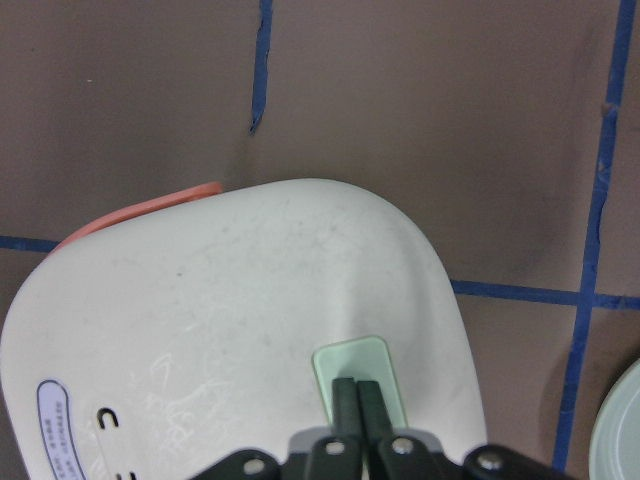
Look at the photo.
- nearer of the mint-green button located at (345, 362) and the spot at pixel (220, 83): The mint-green button located at (345, 362)
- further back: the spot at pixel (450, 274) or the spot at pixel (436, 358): The spot at pixel (450, 274)
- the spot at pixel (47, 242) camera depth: 372 mm
